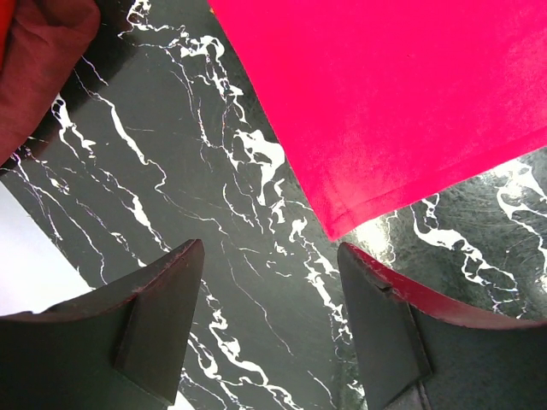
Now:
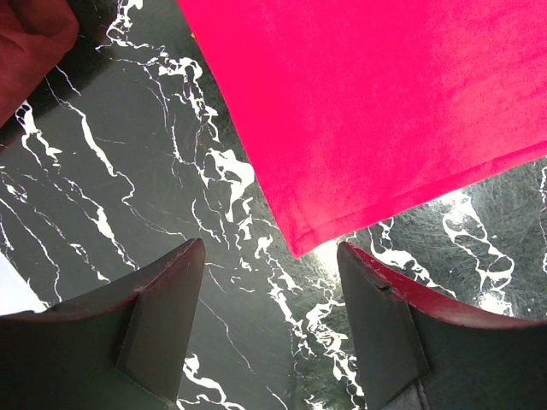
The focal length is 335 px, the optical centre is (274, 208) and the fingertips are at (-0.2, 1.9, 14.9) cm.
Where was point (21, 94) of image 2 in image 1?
[53, 89]
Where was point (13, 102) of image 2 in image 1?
[46, 98]
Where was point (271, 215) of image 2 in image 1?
[304, 197]
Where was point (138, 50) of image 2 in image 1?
[159, 33]
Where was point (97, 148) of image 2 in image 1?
[128, 137]
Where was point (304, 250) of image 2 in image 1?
[340, 233]
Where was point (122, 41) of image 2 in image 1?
[143, 25]
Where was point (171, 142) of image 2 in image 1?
[198, 126]
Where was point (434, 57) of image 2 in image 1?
[485, 4]
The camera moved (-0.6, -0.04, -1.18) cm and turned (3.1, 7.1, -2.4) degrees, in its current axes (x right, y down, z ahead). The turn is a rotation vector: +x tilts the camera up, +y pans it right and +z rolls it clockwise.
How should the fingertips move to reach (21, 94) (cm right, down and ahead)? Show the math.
Same point in image 1: (53, 89)
Lens distortion: small
Without the rotation = (53, 89) rotated by (-3.1, -7.1, 2.4) degrees = (-2, 88)
Parallax in x = -2 - 21 = -23 px
Pixels from centre = -2 - 274 = -276 px
Depth = (focal length * move right - pixels from centre * move ahead) / parallax = (335 * (-0.6) - (-276) * (-1.18)) / (-23) = (-201 - 325.68) / (-23) = -526.68 / (-23) = 22.9 cm
Right of the camera ~ -17.6 cm
Down from the camera ~ -7.9 cm
Offset = (right, down, depth) - fingertips = (-17.6, -7.9, 22.9) - (-0.2, 1.9, 14.9) = (-17.4, -9.8, 8.0) cm
If I closed now, would that point be between the fingertips? no
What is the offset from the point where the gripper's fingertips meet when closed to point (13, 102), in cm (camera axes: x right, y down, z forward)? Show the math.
Same point in image 1: (46, 98)
Lens distortion: small
Without the rotation = (46, 98) rotated by (-3.1, -7.1, 2.4) degrees = (-11, 97)
Parallax in x = -11 - 13 = -24 px
Pixels from centre = -11 - 274 = -285 px
Depth = (focal length * move right - pixels from centre * move ahead) / parallax = (335 * (-0.6) - (-285) * (-1.18)) / (-24) = (-201 - 336.3) / (-24) = -537.3 / (-24) = 22.4 cm
Right of the camera ~ -17.8 cm
Down from the camera ~ -7.2 cm
Offset = (right, down, depth) - fingertips = (-17.8, -7.2, 22.4) - (-0.2, 1.9, 14.9) = (-17.6, -9.1, 7.5) cm
If I closed now, would that point be between the fingertips? no
